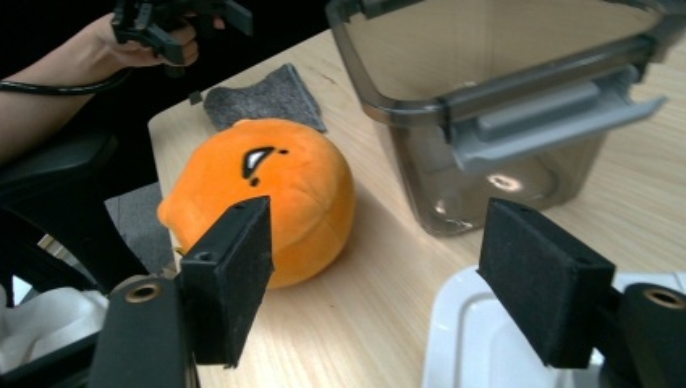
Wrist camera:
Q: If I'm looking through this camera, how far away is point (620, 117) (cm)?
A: 15.9
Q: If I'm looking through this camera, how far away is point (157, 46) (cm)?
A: 34.1
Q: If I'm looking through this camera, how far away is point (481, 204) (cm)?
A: 23.7
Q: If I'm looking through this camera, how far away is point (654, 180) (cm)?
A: 25.2
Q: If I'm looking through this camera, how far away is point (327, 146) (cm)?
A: 23.6
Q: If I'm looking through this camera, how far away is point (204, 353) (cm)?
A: 7.1
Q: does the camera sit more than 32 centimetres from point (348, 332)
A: no
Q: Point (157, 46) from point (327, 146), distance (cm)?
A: 23.0
